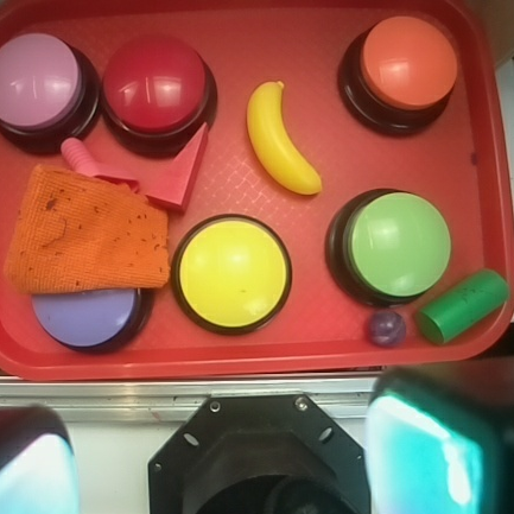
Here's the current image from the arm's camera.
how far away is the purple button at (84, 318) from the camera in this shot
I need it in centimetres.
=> 26.3cm
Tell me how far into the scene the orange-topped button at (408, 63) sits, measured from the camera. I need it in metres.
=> 0.262m
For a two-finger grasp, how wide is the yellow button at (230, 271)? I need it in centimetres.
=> 8.0cm
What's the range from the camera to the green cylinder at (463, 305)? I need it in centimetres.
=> 27.0cm
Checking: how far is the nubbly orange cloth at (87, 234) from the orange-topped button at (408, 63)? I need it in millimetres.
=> 247mm
